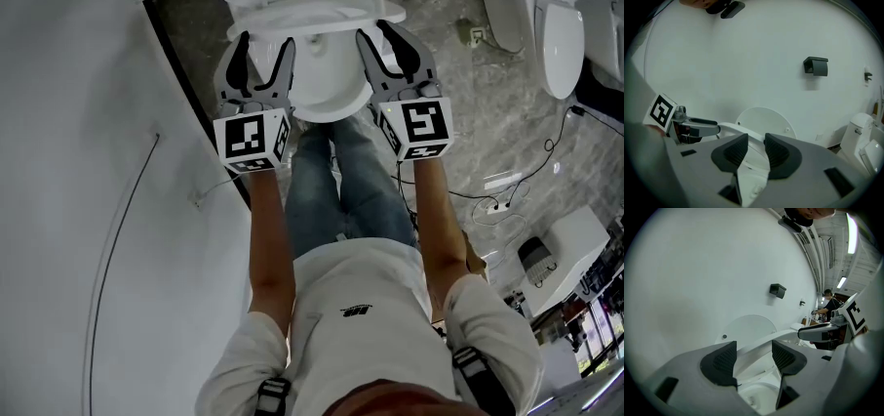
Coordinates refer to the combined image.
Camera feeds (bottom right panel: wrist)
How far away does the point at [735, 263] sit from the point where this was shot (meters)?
0.389 m

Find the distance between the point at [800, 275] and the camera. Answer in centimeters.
100.9 cm

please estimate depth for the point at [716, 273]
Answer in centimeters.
34.5 cm

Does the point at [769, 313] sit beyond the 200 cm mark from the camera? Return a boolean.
False

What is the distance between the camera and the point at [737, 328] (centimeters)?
23.5 cm

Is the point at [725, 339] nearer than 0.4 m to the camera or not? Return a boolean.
True

